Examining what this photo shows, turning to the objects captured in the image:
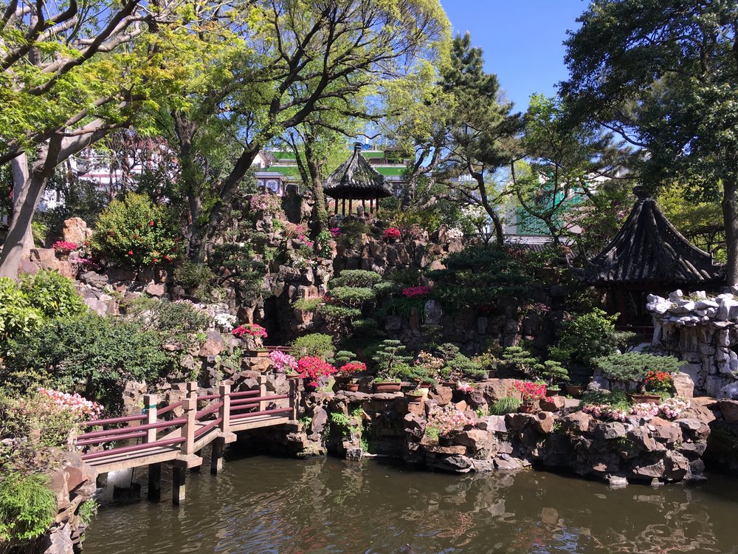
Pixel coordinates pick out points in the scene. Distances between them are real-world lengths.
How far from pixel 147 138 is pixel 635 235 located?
2097 cm

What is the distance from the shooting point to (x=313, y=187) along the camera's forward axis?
930 inches

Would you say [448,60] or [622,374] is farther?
[448,60]

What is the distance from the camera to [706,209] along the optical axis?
19.9 meters

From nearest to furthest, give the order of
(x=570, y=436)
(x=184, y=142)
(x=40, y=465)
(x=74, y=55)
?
(x=40, y=465) < (x=74, y=55) < (x=570, y=436) < (x=184, y=142)

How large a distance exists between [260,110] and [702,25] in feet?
46.3

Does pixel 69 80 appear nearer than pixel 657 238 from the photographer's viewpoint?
Yes

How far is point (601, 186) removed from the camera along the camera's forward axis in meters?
20.8

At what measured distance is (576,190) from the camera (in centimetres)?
2202

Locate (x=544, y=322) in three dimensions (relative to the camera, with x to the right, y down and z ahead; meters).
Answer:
(5.52, 1.43, 16.44)

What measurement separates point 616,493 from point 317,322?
1064cm

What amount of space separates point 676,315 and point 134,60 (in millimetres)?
13431

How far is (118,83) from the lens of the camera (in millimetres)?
10500

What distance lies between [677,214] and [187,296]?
18.9m

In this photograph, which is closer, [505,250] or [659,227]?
[659,227]

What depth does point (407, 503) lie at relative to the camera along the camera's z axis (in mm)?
9367

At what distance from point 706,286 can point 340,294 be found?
35.3 ft

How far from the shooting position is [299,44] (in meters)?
17.9

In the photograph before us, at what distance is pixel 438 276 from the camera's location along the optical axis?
17.4 meters

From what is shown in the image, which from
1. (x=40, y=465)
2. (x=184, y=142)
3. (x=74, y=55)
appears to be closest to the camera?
(x=40, y=465)

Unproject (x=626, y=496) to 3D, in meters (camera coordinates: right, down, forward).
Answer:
(4.76, 4.05, 9.63)

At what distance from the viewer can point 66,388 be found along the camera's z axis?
10.7 metres

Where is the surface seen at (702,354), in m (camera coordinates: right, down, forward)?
(8.13, 1.90, 12.70)
